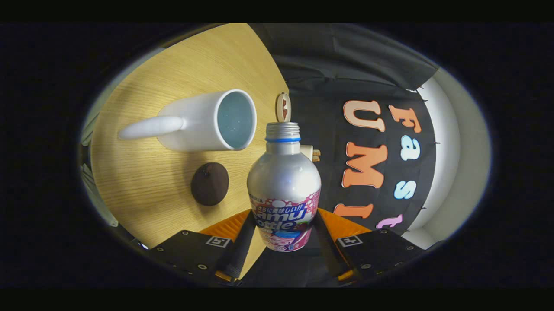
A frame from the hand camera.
Query: Estimate the camera's range to the dark brown round coaster seen at (210, 183).
Result: about 8.8 inches
Query: How far does the black cloth wall seen at (346, 65) lie from the point of view of this shot?
Result: about 30.4 inches
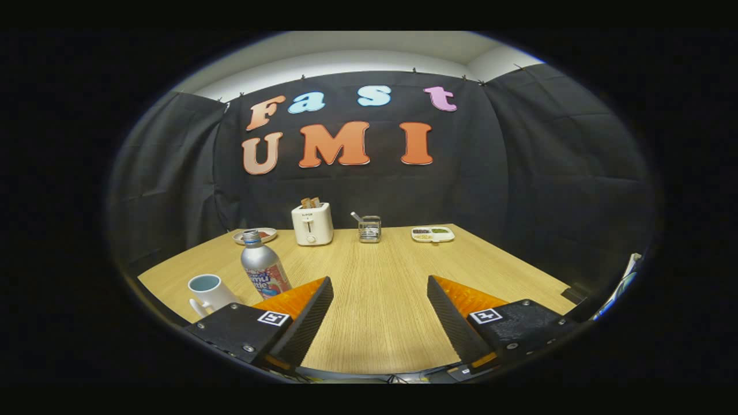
Query: Estimate the camera's range to the silver metal bottle seen at (262, 266).
Result: about 9.1 inches
Query: How far does the pale wooden table seen at (380, 322) lie from the point of view of this shot?
Result: about 9.9 inches
